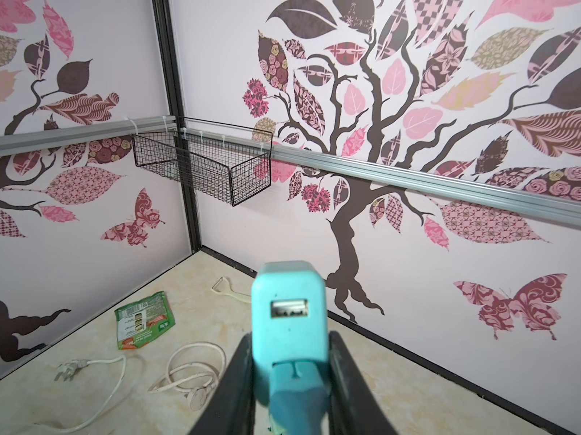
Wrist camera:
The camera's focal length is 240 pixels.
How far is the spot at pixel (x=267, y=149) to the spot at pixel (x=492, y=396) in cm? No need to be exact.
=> Best guess: 75 centimeters.
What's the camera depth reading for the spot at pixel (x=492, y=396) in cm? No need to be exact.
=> The camera is 56 centimeters from the spot at pixel (x=492, y=396).
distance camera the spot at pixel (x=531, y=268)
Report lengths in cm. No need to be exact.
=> Looks like 47 centimeters.
